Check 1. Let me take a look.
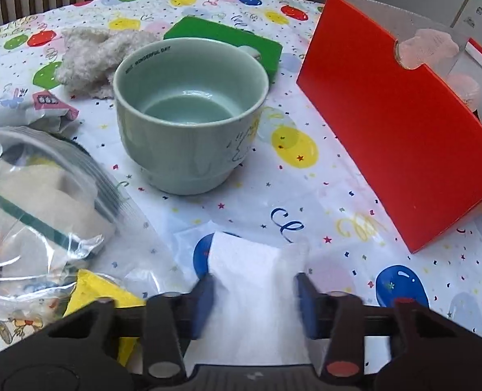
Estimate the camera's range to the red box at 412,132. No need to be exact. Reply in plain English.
177 millimeters.

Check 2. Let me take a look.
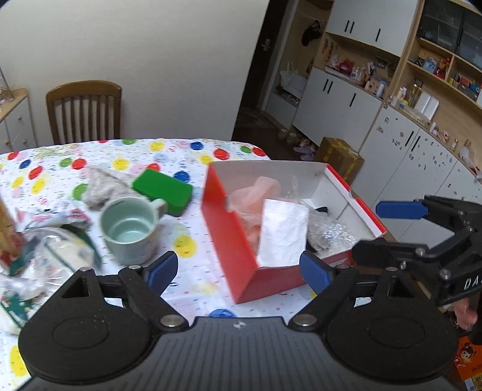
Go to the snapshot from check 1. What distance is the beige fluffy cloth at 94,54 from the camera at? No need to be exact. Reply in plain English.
Maybe 202 millimeters.

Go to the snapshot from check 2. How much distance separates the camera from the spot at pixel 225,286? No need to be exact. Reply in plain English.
It's 315 millimeters away.

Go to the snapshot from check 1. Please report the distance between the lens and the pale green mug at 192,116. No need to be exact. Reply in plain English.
Somewhere near 206 millimeters.

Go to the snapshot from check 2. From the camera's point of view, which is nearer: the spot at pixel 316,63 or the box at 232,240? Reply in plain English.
Pretty sure it's the box at 232,240.

